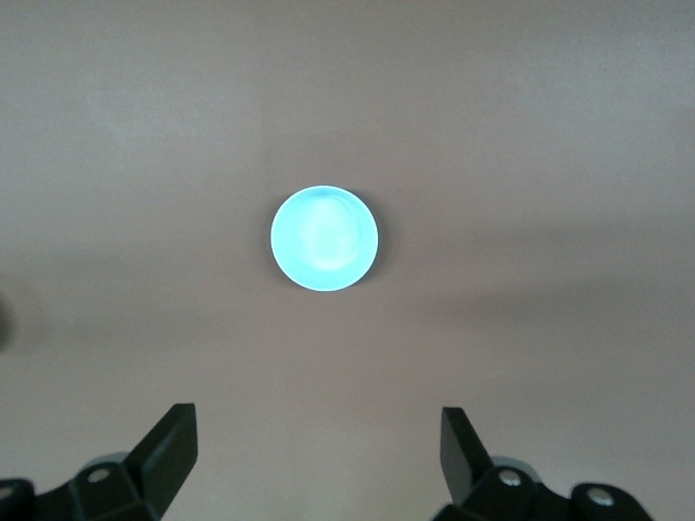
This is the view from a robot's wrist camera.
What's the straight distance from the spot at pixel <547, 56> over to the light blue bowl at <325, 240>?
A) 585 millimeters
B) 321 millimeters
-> B
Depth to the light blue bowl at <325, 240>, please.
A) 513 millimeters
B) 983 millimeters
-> A
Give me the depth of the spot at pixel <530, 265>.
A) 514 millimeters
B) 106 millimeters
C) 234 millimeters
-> A
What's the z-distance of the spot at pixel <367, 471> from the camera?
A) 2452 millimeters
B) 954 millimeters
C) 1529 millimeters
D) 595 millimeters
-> D
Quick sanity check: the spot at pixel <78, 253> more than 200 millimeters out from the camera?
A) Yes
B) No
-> A
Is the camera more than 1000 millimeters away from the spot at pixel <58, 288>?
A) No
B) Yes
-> A
